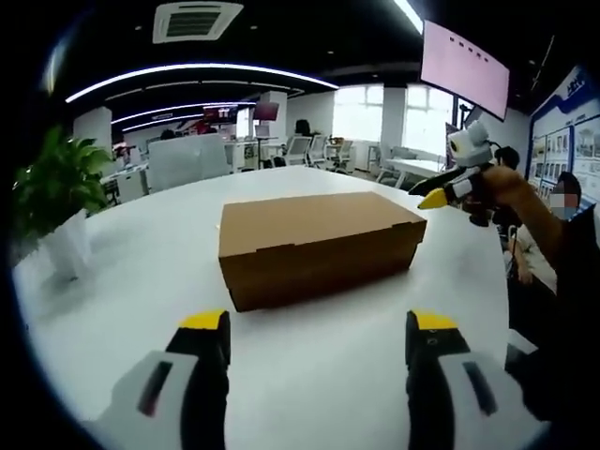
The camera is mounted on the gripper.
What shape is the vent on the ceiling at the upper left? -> The ceiling vent is roughly square, though the lens distorts it.
need distance the surface at [182, 299] to the shoe box at [319, 246]
Answer in millimetres. Roughly is fine. -> 212 mm.
Tell me the distance from the viewpoint to the shoe box at [319, 246]. Answer in millimetres. Roughly is fine. -> 222 mm.
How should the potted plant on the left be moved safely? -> Hold the pot, keeping it upright.
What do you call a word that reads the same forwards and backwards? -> A palindrome
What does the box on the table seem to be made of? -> The box seems to be made of cardboard.
Looking at this photo, is the surface at [182, 299] or the surface at [324, 382] farther from where the picture was taken? -> The surface at [182, 299].
